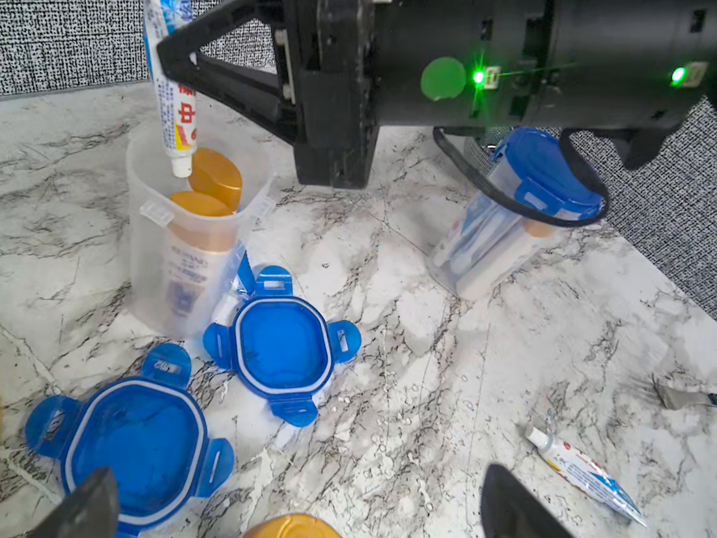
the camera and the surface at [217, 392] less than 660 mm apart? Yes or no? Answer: yes
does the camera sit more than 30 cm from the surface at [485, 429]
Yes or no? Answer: yes
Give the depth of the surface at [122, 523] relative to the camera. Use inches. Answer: Roughly 9.3 in from the viewpoint.
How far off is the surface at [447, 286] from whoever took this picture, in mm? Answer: Somewhere near 460 mm.
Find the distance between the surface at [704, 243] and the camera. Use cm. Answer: Looks like 68.0 cm.
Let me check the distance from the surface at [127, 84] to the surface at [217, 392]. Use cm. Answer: Looks like 35.9 cm.
